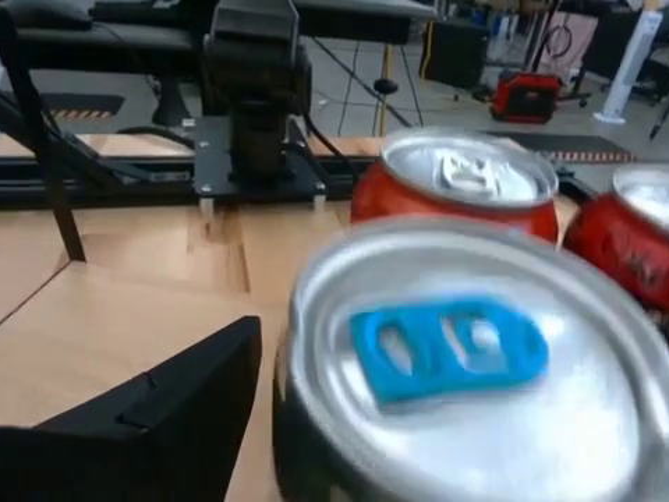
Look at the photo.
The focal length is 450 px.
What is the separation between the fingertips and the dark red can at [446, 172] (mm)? 56
